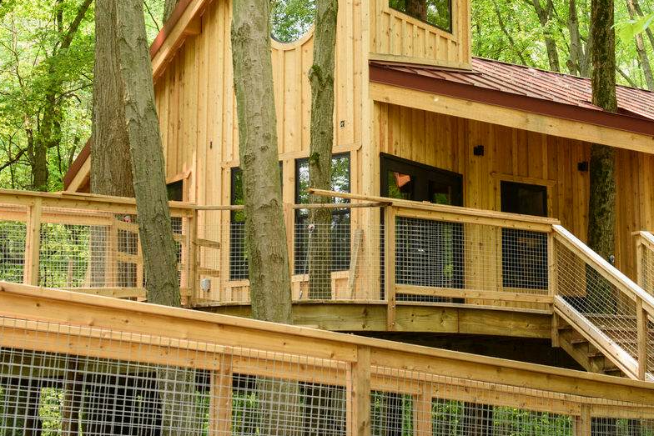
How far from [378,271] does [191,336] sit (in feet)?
24.3

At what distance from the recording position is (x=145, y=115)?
987 centimetres

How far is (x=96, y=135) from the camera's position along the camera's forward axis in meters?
14.5

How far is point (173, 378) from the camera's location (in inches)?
244

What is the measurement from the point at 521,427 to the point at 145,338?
9.90ft

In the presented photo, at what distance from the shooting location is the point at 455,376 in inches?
264

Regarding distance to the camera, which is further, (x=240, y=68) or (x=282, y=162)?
(x=282, y=162)

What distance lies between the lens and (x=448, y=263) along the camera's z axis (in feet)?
39.4

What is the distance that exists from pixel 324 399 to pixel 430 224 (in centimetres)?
617

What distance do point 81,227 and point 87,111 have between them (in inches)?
882

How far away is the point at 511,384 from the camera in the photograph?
6984 millimetres

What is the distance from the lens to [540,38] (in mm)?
31076

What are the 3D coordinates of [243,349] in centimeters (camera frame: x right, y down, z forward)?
(-44, 72, 602)

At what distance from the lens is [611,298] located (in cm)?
1165

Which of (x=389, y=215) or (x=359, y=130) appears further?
(x=359, y=130)

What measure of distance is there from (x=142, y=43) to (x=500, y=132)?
24.5 feet

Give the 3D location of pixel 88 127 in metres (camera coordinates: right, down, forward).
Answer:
(-7.52, -2.89, 35.43)

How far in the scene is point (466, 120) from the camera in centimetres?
1552

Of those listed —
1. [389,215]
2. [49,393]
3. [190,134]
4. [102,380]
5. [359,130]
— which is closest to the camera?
[49,393]

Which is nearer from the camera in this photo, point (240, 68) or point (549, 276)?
point (240, 68)

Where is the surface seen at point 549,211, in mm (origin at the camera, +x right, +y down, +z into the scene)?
(3404, -97, 16342)

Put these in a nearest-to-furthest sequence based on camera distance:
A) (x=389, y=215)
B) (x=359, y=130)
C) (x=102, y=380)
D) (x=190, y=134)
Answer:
1. (x=102, y=380)
2. (x=389, y=215)
3. (x=359, y=130)
4. (x=190, y=134)

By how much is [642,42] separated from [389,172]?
19938 millimetres
